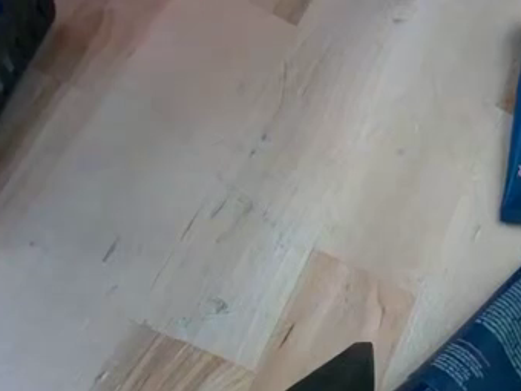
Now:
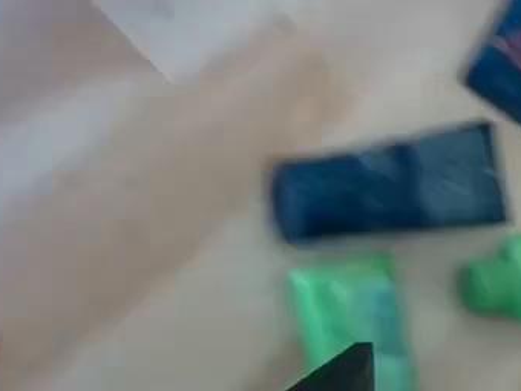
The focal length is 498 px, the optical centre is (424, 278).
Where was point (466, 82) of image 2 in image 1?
[504, 225]
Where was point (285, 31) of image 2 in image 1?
[329, 272]
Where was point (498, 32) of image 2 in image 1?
[516, 165]
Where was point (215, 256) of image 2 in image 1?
out of view
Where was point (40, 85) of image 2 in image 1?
out of view
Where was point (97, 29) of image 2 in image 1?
[177, 363]
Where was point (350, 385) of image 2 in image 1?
on the gripper
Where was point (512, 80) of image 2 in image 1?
out of view
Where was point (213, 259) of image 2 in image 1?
out of view
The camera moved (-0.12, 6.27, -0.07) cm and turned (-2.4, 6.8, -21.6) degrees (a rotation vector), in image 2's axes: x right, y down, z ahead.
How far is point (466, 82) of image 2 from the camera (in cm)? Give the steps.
Same point in image 1: (504, 225)
Lens distortion: small
Corrected for the turn = (504, 225) rotated by (2.4, -6.8, 21.6) degrees = (463, 227)
Shift in y = 227 - 82 = 145 px
Pixels from centre = 227 - 278 = -51 px
Depth = (focal length * move down - pixels from centre * move ahead) / shift = (498 * 6.27 - (-51) * (-0.07)) / 145 = (3122.46 - 3.57) / 145 = 3118.89 / 145 = 21.5 cm
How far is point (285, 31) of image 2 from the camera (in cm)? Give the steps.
Same point in image 1: (329, 272)
Lens distortion: small
Corrected for the turn = (329, 272) rotated by (2.4, -6.8, 21.6) degrees = (280, 204)
Shift in y = 204 - 31 = 173 px
Pixels from centre = 204 - 278 = -74 px
Depth = (focal length * move down - pixels from centre * move ahead) / shift = (498 * 6.27 - (-74) * (-0.07)) / 173 = (3122.46 - 5.18) / 173 = 3117.28 / 173 = 18.0 cm
